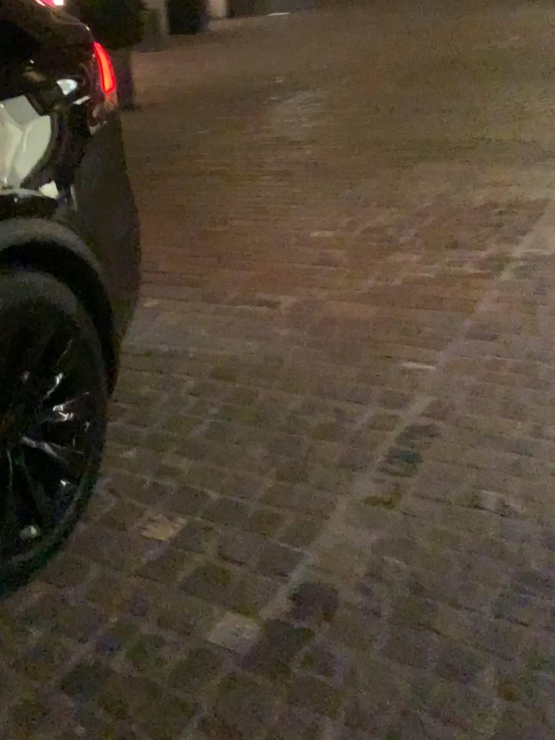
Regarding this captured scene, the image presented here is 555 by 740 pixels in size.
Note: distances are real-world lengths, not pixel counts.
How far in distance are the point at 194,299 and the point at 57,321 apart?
5.48 ft

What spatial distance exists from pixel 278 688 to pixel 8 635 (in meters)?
0.60

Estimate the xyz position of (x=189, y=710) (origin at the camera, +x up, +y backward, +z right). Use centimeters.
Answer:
(-64, -181, -17)

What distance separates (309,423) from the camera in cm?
279

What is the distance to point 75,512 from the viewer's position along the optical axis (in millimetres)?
2330

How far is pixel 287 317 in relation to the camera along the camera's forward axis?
3.53 metres

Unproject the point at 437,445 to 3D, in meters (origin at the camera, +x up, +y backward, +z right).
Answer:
(-0.21, -2.65, 0.44)

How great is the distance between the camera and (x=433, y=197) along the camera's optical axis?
4.87 metres

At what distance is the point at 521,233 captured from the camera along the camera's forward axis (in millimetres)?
4303

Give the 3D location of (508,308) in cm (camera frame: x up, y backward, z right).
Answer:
(23, -352, 85)

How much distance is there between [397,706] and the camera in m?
1.80

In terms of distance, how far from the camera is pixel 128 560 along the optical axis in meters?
2.24

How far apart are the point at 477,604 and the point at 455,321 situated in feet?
5.06

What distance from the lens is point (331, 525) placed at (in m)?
2.33

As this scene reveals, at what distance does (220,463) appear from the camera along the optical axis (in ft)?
8.56
